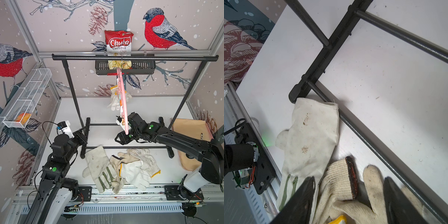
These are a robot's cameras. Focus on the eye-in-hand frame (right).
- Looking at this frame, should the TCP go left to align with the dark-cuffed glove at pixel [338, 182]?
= yes
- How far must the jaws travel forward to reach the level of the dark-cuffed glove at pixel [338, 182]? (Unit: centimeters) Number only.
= 9.7
